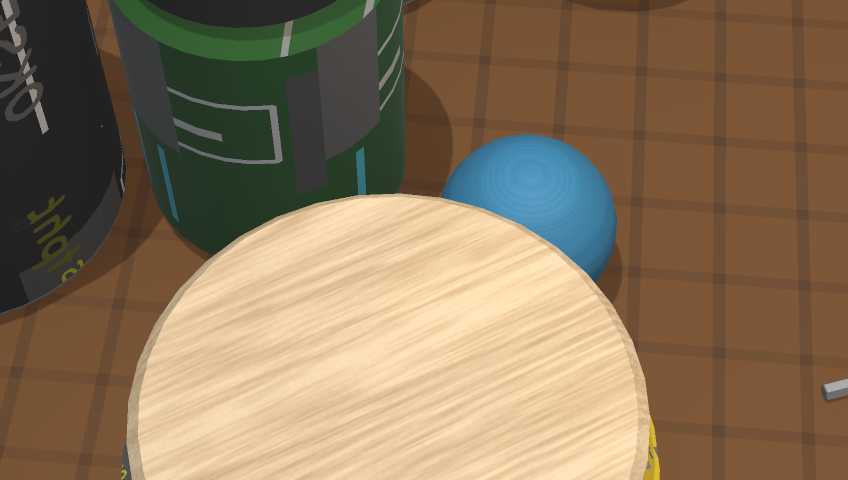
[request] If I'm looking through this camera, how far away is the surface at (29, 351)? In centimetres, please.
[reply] approx. 39.5cm
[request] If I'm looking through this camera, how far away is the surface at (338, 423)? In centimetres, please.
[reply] approx. 26.7cm
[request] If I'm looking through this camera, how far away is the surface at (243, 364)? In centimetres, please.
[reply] approx. 27.2cm
